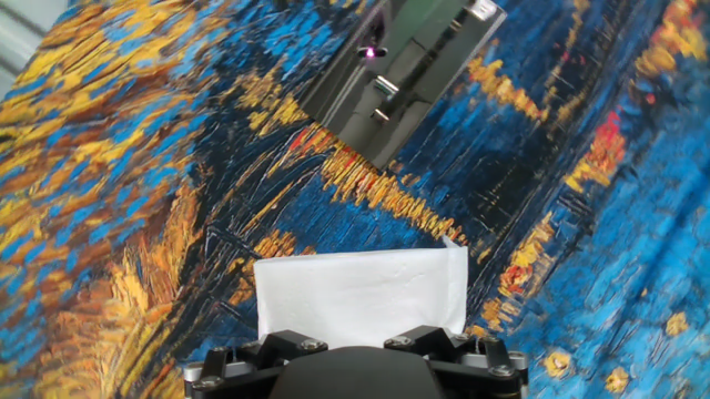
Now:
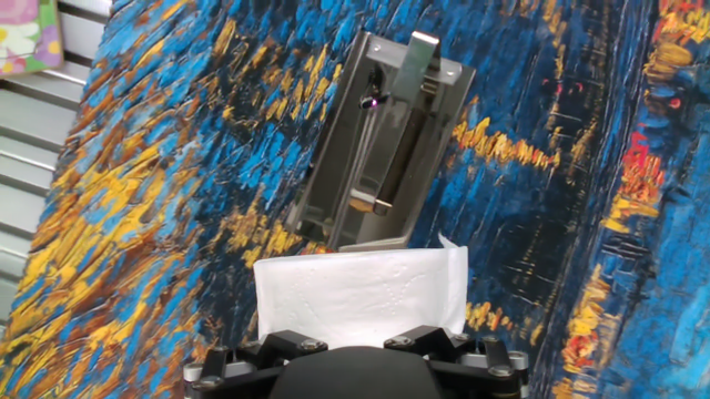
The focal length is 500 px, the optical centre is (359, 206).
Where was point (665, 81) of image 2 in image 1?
[648, 78]
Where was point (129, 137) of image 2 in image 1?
out of view
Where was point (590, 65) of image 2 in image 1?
[595, 44]
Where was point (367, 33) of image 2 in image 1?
out of view
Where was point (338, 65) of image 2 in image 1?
out of view
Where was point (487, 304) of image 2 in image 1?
[451, 220]
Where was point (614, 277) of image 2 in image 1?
[559, 226]
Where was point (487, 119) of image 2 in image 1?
[499, 61]
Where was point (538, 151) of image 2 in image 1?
[532, 102]
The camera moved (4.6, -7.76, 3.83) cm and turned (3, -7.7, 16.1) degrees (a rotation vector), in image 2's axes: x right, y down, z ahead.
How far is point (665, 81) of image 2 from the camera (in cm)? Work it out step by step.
Same point in image 1: (648, 78)
Lens distortion: small
Corrected for the turn = (648, 78) rotated by (-3, 7.7, -16.1) degrees = (690, 6)
Parallax in y = 6 - 81 = -75 px
Pixels from centre = 6 - 206 = -200 px
Depth = (focal length * move down - pixels from centre * move ahead) / parallax = (500 * (-7.76) - (-200) * 3.83) / (-75) = (-3880 - (-766)) / (-75) = -3114 / (-75) = 41.5 cm
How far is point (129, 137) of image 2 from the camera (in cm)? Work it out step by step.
Same point in image 1: out of view, so can't triangulate
Depth by eye ≈ 43.1 cm
